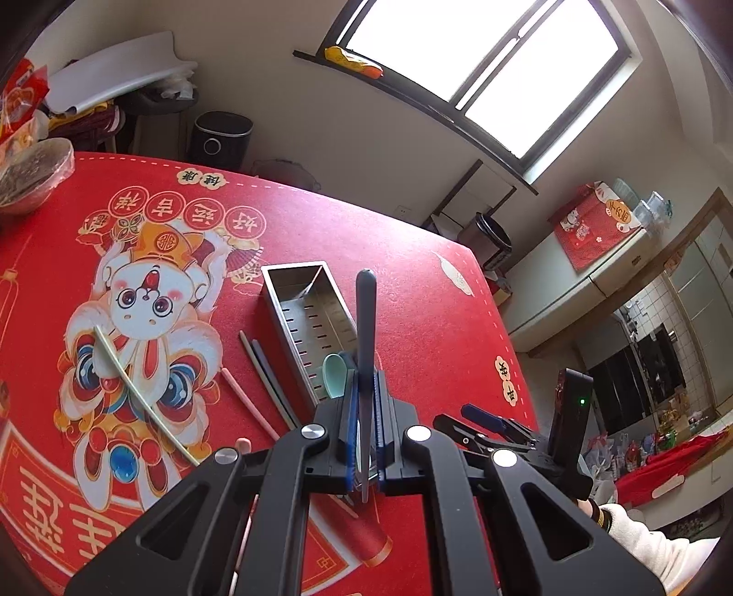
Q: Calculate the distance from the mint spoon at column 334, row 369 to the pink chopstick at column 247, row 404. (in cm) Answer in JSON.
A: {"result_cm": 11.3}
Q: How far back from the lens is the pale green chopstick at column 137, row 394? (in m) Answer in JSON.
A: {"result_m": 0.210}
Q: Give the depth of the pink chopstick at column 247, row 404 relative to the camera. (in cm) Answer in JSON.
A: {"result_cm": 27.3}
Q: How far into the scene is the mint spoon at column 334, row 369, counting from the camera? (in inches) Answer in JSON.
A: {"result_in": 13.3}
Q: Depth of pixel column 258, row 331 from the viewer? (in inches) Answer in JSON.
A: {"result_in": 13.1}
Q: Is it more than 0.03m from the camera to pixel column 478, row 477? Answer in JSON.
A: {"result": true}
